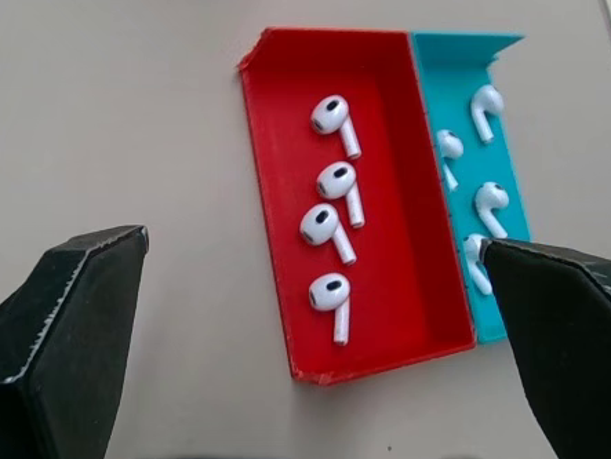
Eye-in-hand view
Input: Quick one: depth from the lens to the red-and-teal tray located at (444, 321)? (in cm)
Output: 24.8 centimetres
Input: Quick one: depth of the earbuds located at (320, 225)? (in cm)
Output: 23.8 centimetres
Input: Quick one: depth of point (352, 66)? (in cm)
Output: 26.9 centimetres
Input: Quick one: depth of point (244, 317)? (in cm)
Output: 22.8 centimetres
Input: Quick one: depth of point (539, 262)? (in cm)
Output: 8.5 centimetres
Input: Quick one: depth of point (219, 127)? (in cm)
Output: 24.1 centimetres
